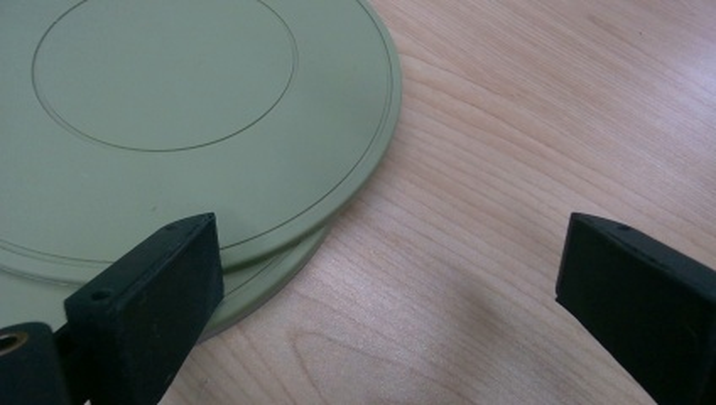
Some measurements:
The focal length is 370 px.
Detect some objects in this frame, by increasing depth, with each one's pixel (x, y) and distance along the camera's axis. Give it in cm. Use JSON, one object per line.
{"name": "green round plate", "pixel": [22, 297], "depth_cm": 9.4}
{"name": "green round plate", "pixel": [124, 120], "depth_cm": 11.7}

